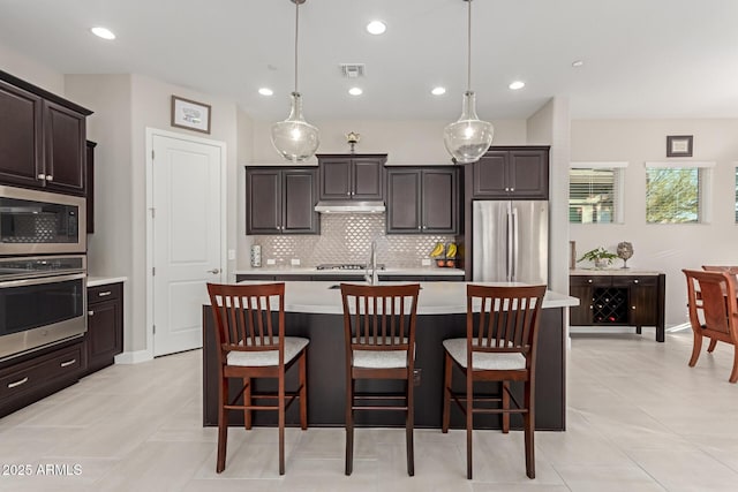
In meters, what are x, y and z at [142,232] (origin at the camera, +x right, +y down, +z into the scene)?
(-2.44, -0.15, 4.33)

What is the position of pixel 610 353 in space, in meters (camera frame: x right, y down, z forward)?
(2.87, 1.27, 4.77)

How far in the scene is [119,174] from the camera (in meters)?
4.27

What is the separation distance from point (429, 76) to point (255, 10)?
77.5 inches

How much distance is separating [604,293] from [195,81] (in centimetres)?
575

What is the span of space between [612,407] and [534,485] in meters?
1.46

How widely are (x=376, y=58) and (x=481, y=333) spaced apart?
2.90m

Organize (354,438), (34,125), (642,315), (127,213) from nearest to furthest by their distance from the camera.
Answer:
(354,438), (34,125), (127,213), (642,315)

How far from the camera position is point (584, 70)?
4.19 metres

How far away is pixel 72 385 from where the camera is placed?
11.9ft

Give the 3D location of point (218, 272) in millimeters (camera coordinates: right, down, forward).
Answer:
(-1854, 327, 4949)

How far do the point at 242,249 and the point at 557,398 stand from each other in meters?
4.21

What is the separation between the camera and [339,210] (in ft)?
17.6

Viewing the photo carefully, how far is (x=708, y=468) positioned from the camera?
2320 millimetres

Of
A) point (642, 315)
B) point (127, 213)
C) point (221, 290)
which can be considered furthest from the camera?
point (642, 315)

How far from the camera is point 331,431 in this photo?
274cm

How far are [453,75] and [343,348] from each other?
3.15 meters

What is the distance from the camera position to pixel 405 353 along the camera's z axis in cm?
235

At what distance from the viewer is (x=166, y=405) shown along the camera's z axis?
10.5ft

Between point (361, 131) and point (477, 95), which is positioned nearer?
point (477, 95)

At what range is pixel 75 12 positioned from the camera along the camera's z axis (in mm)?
3129

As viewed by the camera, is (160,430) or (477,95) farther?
(477,95)
